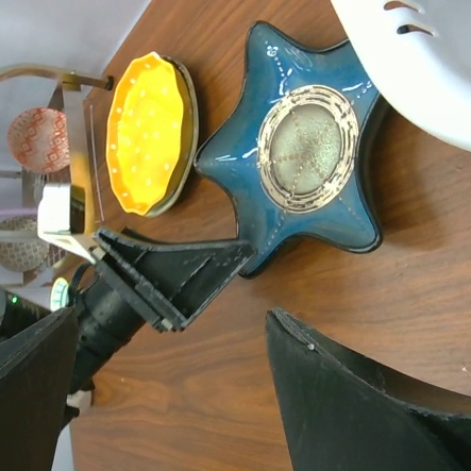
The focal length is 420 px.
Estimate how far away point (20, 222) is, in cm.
87.0
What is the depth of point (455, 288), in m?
0.268
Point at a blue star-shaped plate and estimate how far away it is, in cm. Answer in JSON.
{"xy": [286, 156], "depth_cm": 36.7}
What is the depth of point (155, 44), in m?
0.557
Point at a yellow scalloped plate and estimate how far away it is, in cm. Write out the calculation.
Position in the image: (147, 111)
Opposite edges: (137, 212), (151, 54)
Span in the image = √((151 - 137)² + (212 - 54)²) = 159 px
True span ≈ 19.1 cm
Distance = focal length · true span / span in the image = 420 · 19.1 / 159 = 50.5 cm
